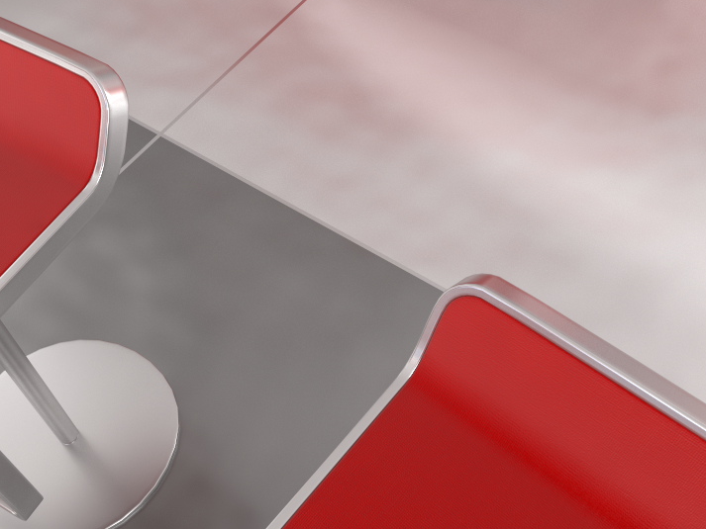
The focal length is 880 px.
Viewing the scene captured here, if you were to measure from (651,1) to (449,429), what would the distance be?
1867 mm

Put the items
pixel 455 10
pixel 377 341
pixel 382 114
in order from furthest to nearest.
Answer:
pixel 455 10
pixel 382 114
pixel 377 341

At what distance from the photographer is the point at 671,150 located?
2.09 m

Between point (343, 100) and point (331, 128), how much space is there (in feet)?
0.32

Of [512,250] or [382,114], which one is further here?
[382,114]

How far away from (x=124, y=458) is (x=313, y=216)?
2.21 ft

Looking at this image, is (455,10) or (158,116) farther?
(455,10)

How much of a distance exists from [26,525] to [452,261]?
99cm

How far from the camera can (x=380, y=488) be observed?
88 centimetres

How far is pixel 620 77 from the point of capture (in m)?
2.23

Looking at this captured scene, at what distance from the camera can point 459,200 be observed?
6.62ft

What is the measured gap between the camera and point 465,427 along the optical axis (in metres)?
0.91

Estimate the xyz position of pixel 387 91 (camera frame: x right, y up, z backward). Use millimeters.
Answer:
(88, 438, -2215)

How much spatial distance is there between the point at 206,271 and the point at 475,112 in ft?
2.55

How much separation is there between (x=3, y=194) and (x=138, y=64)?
1.27 m

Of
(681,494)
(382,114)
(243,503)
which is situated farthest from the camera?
(382,114)

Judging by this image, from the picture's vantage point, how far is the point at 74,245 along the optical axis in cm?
197

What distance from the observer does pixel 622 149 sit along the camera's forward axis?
2.09 m

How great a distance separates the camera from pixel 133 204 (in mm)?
2031

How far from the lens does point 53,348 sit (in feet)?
5.94

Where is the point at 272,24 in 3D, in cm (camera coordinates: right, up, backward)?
(-22, 65, -236)

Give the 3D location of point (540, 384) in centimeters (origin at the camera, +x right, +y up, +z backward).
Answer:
(19, -12, -87)

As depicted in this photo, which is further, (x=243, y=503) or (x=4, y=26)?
(x=243, y=503)
